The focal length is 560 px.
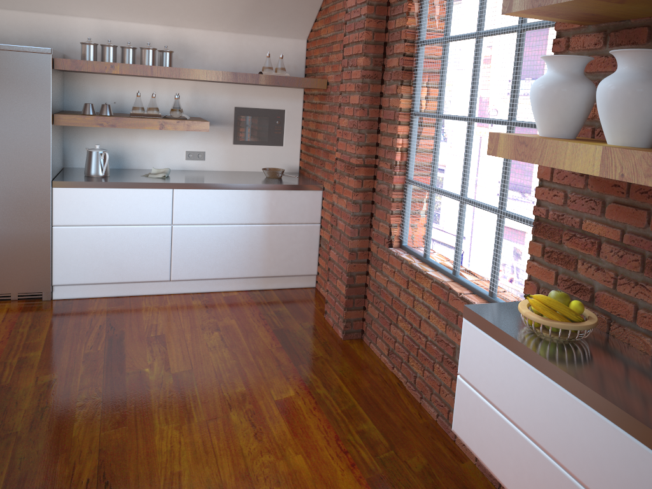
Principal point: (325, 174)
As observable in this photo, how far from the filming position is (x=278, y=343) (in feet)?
11.7

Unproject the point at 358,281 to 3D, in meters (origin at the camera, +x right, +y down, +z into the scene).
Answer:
(0.21, 0.70, 3.64)

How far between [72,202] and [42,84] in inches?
32.7

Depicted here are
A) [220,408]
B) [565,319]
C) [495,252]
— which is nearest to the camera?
[565,319]

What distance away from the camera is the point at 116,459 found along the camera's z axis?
2347 millimetres

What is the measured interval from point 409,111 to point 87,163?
2.45 metres

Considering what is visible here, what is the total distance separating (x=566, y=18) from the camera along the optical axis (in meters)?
1.80

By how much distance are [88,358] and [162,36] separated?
8.62ft

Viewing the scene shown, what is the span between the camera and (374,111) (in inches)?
138

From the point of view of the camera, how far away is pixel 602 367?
1.55 meters

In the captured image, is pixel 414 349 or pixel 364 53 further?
pixel 364 53

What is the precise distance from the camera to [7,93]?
3713 millimetres

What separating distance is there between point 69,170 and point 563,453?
158 inches

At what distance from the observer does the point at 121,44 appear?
4557 millimetres

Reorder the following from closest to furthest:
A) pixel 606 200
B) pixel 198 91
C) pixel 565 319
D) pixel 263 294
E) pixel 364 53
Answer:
1. pixel 565 319
2. pixel 606 200
3. pixel 364 53
4. pixel 263 294
5. pixel 198 91

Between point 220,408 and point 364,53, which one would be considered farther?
point 364,53

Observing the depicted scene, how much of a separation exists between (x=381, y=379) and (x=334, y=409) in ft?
1.43

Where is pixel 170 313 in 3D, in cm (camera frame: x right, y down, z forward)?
(-108, 97, 391)

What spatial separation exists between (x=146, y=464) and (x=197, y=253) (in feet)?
6.74

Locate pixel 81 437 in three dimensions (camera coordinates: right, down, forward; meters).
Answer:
(-1.08, 1.17, 2.48)

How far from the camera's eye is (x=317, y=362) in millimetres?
3330

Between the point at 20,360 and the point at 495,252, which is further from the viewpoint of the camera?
the point at 20,360

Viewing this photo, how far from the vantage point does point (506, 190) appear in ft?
8.05
